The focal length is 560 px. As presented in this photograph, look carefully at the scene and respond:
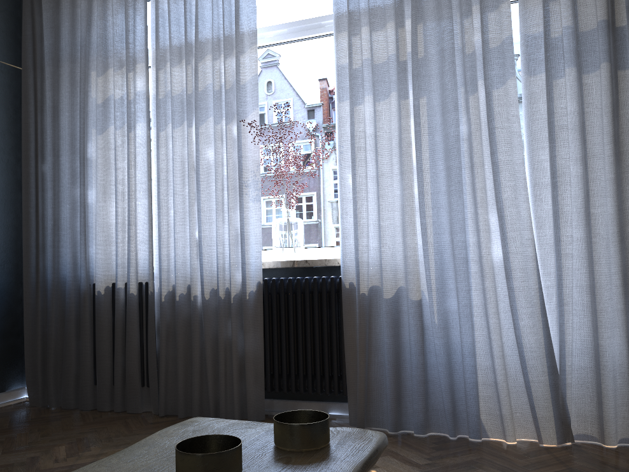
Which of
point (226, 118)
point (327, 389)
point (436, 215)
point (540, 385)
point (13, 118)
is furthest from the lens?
point (13, 118)

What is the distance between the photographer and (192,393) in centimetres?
301

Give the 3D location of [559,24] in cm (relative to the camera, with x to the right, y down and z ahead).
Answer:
(108, -93, 251)

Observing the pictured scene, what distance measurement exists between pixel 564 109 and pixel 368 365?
57.7 inches

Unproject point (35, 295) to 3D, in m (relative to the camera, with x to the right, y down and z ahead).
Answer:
(-1.71, 0.36, 3.44)

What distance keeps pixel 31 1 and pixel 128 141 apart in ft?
3.96

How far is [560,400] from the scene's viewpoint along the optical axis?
2421 millimetres

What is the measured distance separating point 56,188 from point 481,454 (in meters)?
2.80

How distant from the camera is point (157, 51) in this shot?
10.5 feet

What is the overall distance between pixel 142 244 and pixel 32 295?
32.9 inches

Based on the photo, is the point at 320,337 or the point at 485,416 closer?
the point at 485,416

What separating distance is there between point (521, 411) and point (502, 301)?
49 centimetres

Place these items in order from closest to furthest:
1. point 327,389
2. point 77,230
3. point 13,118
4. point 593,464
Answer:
point 593,464 < point 327,389 < point 77,230 < point 13,118

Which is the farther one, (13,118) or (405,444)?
(13,118)

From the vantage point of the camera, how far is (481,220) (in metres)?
2.53

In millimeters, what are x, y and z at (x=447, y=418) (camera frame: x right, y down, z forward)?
(600, 824, 2543)

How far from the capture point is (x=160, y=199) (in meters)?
3.13

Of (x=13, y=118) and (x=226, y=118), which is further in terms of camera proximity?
(x=13, y=118)

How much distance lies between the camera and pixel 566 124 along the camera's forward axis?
248 centimetres

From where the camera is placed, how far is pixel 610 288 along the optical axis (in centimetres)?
240

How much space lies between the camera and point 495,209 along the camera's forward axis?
102 inches

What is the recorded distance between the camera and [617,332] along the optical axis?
7.88 feet

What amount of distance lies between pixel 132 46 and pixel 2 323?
1.90m
